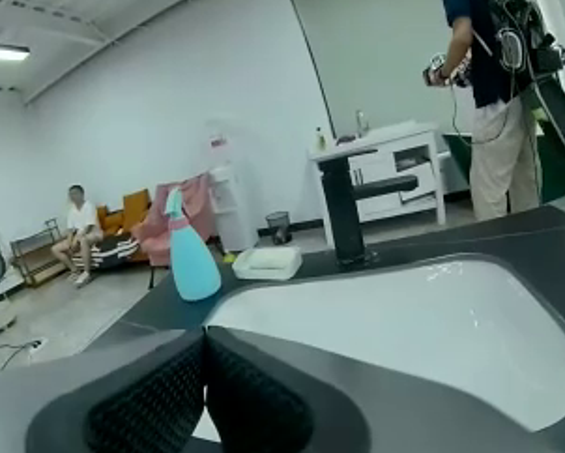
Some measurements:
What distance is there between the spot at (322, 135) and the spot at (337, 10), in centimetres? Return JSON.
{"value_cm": 129.1}
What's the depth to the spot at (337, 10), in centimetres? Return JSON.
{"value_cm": 235.0}
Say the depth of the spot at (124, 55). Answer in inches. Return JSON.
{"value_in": 102.4}
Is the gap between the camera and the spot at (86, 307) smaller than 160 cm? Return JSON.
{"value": false}
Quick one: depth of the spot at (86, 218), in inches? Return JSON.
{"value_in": 110.4}
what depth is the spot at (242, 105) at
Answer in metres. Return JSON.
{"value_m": 2.688}
